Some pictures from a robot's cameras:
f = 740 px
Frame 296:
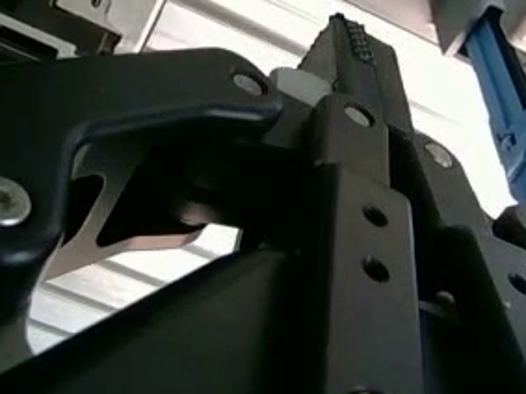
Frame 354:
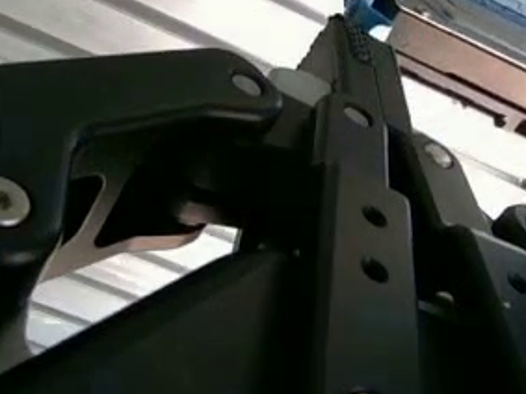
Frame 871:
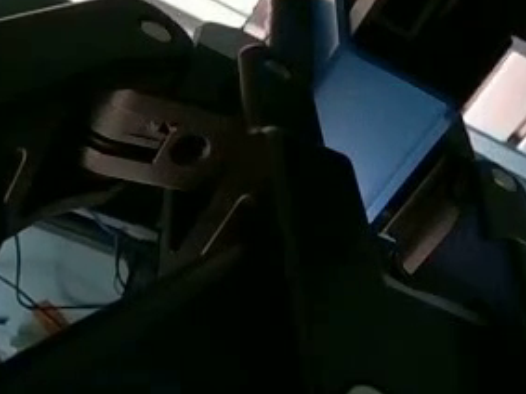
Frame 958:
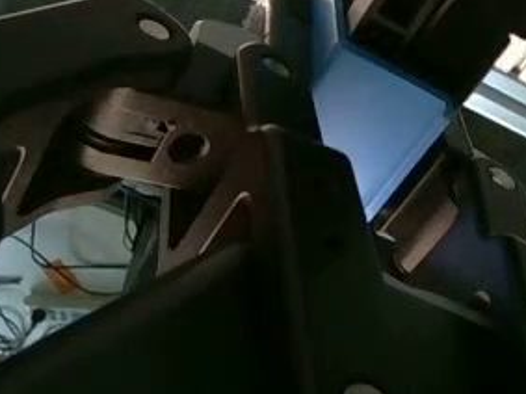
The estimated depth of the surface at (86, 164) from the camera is 107 mm.
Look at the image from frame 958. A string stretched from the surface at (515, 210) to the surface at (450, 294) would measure 19 mm.
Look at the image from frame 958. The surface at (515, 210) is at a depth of 117 mm.
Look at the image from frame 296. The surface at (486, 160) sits 421 mm from the camera.
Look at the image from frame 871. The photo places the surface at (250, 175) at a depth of 95 mm.
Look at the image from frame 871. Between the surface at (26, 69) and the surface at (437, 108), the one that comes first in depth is the surface at (26, 69).
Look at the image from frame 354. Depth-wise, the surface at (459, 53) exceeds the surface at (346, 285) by 128 mm.
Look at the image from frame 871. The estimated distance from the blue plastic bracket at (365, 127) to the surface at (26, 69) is 59 mm.
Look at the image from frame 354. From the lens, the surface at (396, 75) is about 143 mm away.
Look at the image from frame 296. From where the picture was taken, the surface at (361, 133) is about 114 mm away.
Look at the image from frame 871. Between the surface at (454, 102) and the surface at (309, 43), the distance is 29 mm.
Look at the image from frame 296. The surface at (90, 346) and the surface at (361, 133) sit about 58 mm from each other.
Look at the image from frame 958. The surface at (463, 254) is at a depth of 112 mm.
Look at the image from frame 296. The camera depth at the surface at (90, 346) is 71 mm.
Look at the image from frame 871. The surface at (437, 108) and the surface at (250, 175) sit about 43 mm from each other.
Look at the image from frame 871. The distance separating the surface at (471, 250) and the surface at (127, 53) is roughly 57 mm.
